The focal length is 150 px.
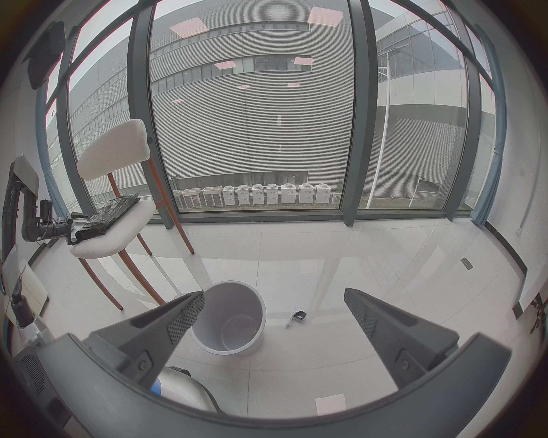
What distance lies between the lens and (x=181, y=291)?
616 mm

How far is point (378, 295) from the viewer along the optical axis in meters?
0.561
